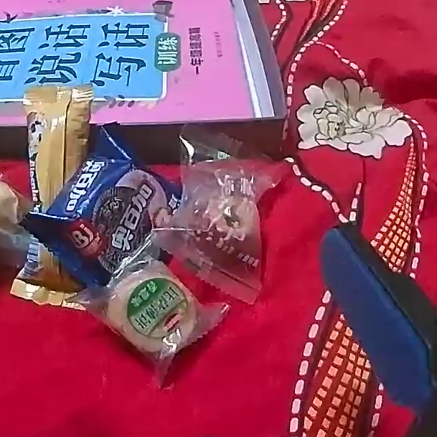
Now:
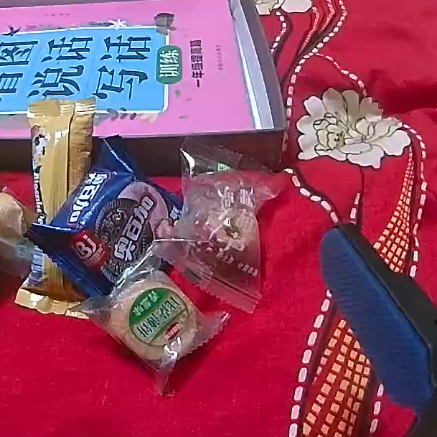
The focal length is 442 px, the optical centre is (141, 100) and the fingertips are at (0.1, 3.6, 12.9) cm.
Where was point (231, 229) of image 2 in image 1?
[232, 218]
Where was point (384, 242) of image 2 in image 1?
[386, 233]
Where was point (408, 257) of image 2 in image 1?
[410, 248]
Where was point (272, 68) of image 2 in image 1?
[272, 56]
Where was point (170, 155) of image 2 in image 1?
[169, 142]
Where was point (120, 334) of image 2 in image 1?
[118, 326]
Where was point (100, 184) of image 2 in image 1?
[97, 171]
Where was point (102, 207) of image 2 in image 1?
[100, 195]
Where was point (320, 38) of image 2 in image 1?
[320, 27]
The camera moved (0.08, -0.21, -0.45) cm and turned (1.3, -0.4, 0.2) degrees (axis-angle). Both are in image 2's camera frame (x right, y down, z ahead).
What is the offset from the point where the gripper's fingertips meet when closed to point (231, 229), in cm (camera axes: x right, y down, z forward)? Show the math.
In image 1: (232, 218)
Lens distortion: small
Without the rotation = (232, 218) rotated by (-1.3, 0.4, -0.2) degrees = (236, 229)
Shift in x = 236 − 231 = 5 px, too small to triangulate
Estimated depth ≈ 19.1 cm
Right of the camera ≈ 4.1 cm
Down from the camera ≈ 5.9 cm
Offset = (right, down, depth) − fingertips = (4.1, 5.9, 19.1) − (0.1, 3.6, 12.9) = (4.0, 2.3, 6.2) cm
If I closed now, would that point be between the fingertips? no
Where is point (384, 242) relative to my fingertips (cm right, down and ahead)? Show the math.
In image 1: (386, 233)
Lens distortion: too large to triangulate
Estimated depth ≈ 19.8 cm
Right of the camera ≈ 12.8 cm
Down from the camera ≈ 7.4 cm
Offset = (right, down, depth) − fingertips = (12.8, 7.4, 19.8) − (0.1, 3.6, 12.9) = (12.7, 3.8, 6.9) cm
If I closed now, would that point be between the fingertips? no
